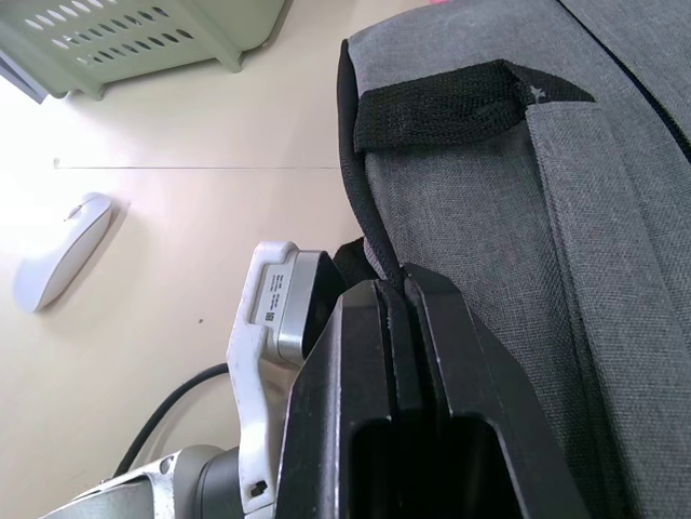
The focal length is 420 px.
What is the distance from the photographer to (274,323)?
0.431 feet

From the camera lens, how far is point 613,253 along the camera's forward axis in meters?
0.091

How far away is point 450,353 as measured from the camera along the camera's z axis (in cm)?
6.3

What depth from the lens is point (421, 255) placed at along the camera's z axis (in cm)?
11.8

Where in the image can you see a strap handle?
(454, 104)

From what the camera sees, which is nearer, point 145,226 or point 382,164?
point 382,164

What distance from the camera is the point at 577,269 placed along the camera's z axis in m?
0.091

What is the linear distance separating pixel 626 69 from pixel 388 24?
0.095 m

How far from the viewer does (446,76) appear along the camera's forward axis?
0.129 metres

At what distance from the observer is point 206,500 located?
0.129 meters

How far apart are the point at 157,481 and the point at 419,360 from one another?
0.364 feet

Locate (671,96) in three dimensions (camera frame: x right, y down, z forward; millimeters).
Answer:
(96, -47, 123)

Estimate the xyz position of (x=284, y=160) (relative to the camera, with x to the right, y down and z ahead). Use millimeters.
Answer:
(-42, -67, 297)

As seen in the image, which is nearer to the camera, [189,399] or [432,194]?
[432,194]

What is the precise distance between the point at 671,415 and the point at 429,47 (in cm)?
14.2

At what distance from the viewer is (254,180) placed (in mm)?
300

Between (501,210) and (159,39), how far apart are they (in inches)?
15.12

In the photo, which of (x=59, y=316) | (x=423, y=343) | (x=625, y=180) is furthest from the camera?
(x=59, y=316)
